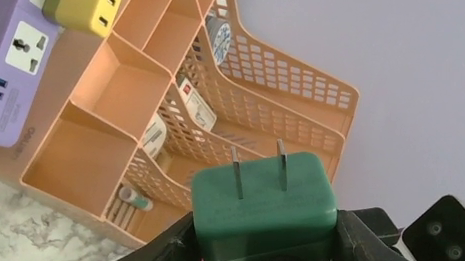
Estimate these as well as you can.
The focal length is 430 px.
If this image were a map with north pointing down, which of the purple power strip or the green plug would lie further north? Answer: the green plug
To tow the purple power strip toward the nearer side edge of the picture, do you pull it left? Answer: yes
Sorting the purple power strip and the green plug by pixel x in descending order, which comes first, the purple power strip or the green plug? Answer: the green plug
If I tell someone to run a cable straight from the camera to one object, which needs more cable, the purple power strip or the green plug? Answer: the purple power strip
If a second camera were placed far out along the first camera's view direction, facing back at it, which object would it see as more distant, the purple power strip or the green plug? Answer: the green plug
